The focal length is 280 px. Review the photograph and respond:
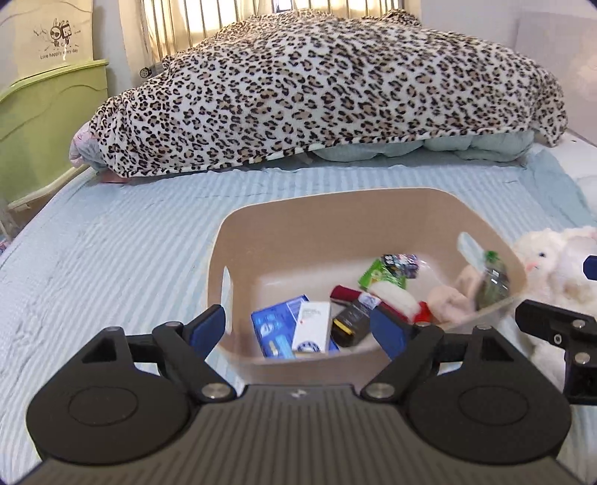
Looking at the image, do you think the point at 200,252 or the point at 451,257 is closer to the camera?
the point at 451,257

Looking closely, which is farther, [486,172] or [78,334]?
[486,172]

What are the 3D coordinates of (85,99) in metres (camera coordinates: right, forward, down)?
(-0.947, 0.829, -0.636)

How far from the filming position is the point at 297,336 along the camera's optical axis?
253mm

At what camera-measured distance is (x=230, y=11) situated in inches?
51.96

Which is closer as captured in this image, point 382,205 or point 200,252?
point 382,205

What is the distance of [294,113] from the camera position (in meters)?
0.574

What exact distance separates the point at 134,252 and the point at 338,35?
2.129ft

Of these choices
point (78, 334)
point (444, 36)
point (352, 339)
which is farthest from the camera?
point (444, 36)

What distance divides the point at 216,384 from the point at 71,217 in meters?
0.804

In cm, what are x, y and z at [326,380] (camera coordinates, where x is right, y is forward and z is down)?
(2.0, 18.8, 10.2)

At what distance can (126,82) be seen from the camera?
3.424 feet

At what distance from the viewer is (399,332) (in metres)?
0.112

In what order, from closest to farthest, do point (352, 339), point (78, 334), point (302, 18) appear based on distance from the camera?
point (352, 339) < point (78, 334) < point (302, 18)

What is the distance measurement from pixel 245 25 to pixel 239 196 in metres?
1.163

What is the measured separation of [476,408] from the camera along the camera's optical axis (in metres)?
0.046

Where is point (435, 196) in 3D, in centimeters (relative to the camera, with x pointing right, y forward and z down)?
(17.9, 33.5, -6.2)

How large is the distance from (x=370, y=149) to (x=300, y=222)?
40.3 centimetres

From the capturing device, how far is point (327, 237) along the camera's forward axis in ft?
1.161

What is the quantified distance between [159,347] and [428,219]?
0.357 meters

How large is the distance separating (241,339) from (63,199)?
2.903 ft

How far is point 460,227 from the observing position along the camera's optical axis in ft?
1.030

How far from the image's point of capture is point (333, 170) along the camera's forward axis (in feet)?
2.039
